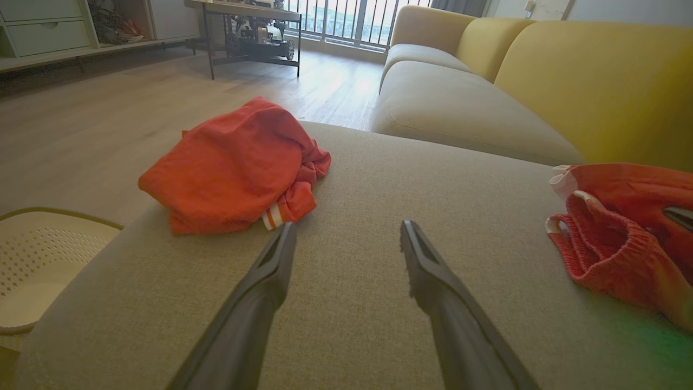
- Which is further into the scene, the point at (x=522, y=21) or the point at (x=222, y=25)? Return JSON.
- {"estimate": "point at (x=222, y=25)"}
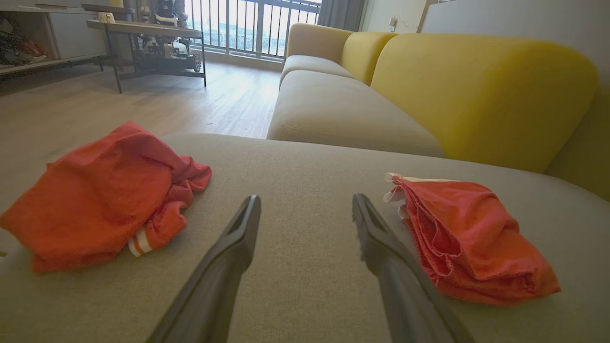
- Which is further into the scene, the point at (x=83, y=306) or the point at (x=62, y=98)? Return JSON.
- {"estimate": "point at (x=62, y=98)"}
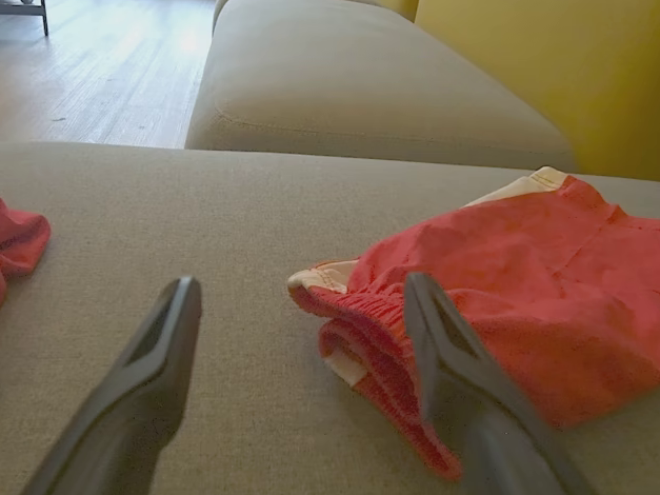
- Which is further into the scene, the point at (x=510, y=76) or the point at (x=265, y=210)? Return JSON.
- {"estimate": "point at (x=510, y=76)"}
